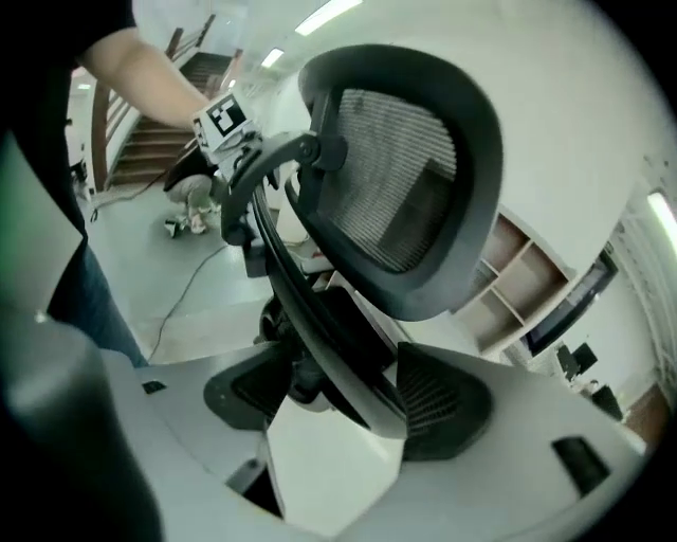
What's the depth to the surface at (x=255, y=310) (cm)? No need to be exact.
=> Roughly 91 centimeters.
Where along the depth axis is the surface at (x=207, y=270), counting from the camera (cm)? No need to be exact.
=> About 86 centimeters.
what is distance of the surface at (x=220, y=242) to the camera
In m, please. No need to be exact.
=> I'd say 1.05 meters.
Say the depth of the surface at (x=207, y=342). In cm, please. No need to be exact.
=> Maybe 79 centimeters.
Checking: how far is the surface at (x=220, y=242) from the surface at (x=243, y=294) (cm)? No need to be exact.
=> I'd say 53 centimeters.
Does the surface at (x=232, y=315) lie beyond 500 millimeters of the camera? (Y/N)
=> Y
